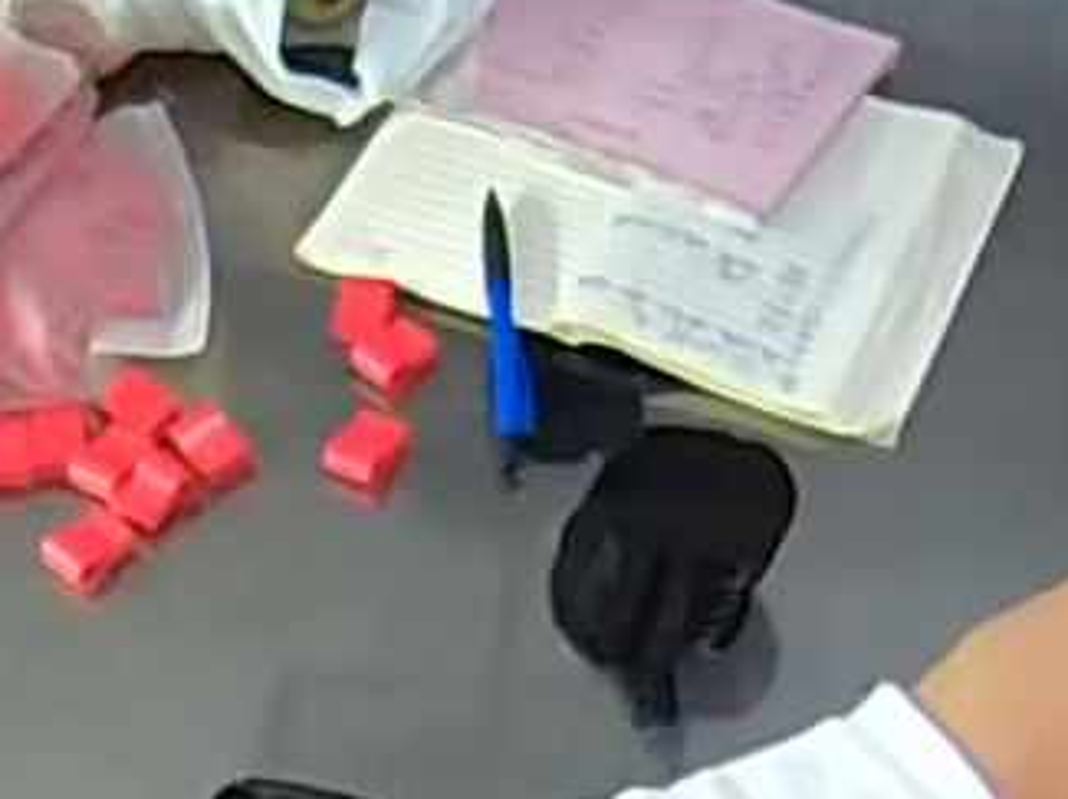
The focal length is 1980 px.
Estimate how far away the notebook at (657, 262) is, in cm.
79.5
